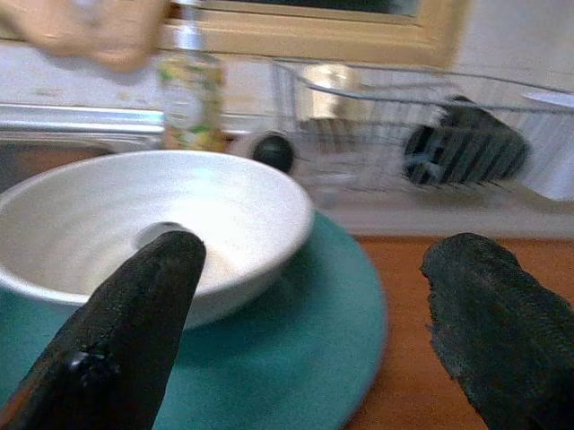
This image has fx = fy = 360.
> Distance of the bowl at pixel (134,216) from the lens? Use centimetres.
26
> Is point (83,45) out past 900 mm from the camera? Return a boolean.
False
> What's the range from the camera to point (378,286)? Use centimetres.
21
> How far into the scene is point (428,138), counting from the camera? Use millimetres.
374
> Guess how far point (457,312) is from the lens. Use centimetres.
8
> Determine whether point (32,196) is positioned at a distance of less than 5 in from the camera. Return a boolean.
False
